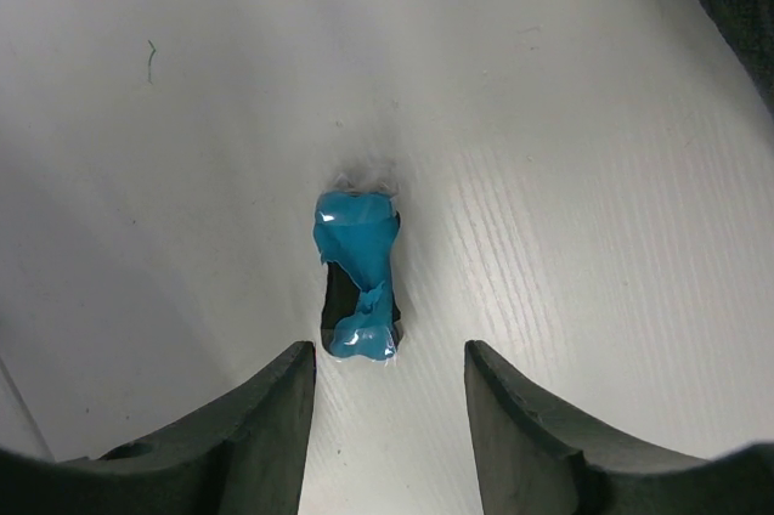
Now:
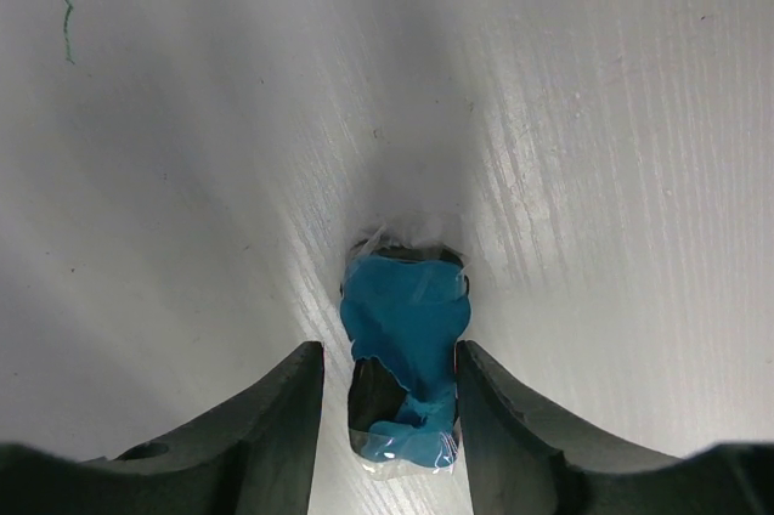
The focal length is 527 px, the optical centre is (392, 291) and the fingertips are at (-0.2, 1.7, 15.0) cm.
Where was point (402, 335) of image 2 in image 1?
[354, 248]
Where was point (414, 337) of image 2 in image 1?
[362, 248]
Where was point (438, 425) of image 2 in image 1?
[381, 317]
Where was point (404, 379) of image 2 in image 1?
[357, 280]
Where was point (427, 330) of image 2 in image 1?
[370, 243]
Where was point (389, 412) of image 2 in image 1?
[349, 310]
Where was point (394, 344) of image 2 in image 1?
[349, 255]
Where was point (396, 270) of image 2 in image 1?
[349, 201]
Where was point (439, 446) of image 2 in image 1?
[385, 339]
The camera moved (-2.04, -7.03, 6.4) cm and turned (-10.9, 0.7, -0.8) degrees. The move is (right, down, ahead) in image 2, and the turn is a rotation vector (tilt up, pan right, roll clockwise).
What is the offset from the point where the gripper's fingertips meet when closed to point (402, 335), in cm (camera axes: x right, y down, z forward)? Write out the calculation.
Match in image 1: (354, 248)
Lens distortion: small
Corrected for the turn = (354, 248) rotated by (10.9, -0.7, 0.8) degrees = (347, 144)
Shift in y = 144 - 335 = -191 px
Pixels from centre = 144 - 291 = -147 px
Depth = (focal length × move down - pixels from centre × move ahead) / shift = (527 × (-7.03) - (-147) × 6.4) / (-191) = (-3704.81 - (-940.8)) / (-191) = -2764.01 / (-191) = 14.5 cm
Right of the camera = (x - centre x) × depth / focal length = (402 - 392) × 14.5 / 527 = 0.3 cm
Down from the camera = (y - centre y) × depth / focal length = (335 - 291) × 14.5 / 527 = 1.2 cm
From the fingertips = (right, down, depth) - fingertips = (0.3, 1.2, 14.5) - (-0.2, 1.7, 15.0) = (0.5, -0.5, -0.5) cm
If I closed now, would that point be between the fingertips? yes
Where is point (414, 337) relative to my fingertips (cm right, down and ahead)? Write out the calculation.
Match in image 1: (362, 248)
Lens distortion: small
Corrected for the turn = (362, 248) rotated by (10.9, -0.7, 0.8) degrees = (356, 144)
Shift in y = 144 - 337 = -193 px
Pixels from centre = 144 - 291 = -147 px
Depth = (focal length × move down - pixels from centre × move ahead) / shift = (527 × (-7.03) - (-147) × 6.4) / (-193) = (-3704.81 - (-940.8)) / (-193) = -2764.01 / (-193) = 14.3 cm
Right of the camera = (x - centre x) × depth / focal length = (414 - 392) × 14.3 / 527 = 0.6 cm
Down from the camera = (y - centre y) × depth / focal length = (337 - 291) × 14.3 / 527 = 1.2 cm
From the fingertips = (right, down, depth) - fingertips = (0.6, 1.2, 14.3) - (-0.2, 1.7, 15.0) = (0.8, -0.5, -0.7) cm
If I closed now, would that point be between the fingertips? yes
